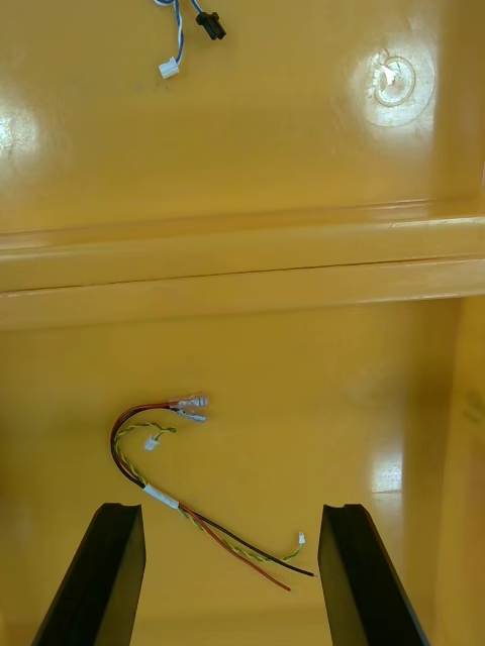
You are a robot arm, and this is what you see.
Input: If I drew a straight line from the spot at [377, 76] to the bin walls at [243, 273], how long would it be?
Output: about 0.124m
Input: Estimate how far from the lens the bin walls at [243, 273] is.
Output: about 0.147m
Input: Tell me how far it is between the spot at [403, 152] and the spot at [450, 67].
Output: about 0.042m
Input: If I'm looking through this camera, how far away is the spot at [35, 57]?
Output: about 0.181m
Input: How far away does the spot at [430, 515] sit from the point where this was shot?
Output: about 0.255m
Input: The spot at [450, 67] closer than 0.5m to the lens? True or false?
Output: true
